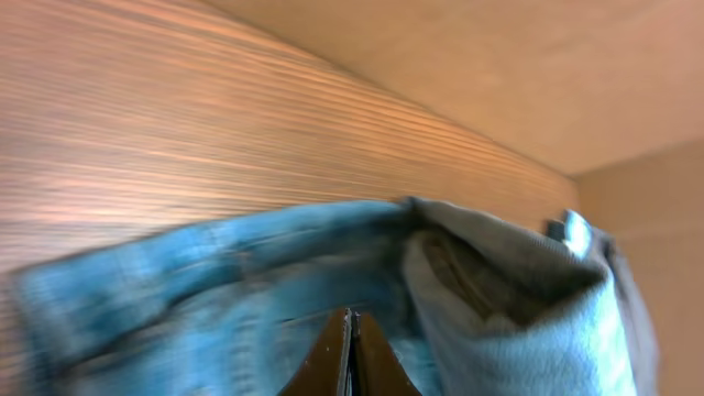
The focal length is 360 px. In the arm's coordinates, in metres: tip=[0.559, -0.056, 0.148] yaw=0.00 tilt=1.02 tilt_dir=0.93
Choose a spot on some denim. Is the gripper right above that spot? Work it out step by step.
Denim: at (182, 312)
Going straight down, the gripper lands at: (167, 313)
Offset right in the picture ≈ 0.007 m
Offset up in the picture ≈ 0.000 m
Picture right, in the arm's axes = (cos(yaw), sin(yaw)) = (cos(0.00), sin(0.00)) = (1.000, 0.000)
Picture up, in the arm's axes = (-sin(yaw), cos(yaw)) = (0.000, 1.000)
Move = offset right × picture right + offset up × picture up = 0.007 × (1.000, 0.000) + 0.000 × (0.000, 1.000) = (0.007, 0.000) m
Target = tip + move = (0.559, -0.056) + (0.007, 0.000) = (0.566, -0.056) m
Distance to move = √(0.007² + 0.000²) = 0.007 m
Lined up (within 0.02 m)? 0.007 < 0.02, so yes
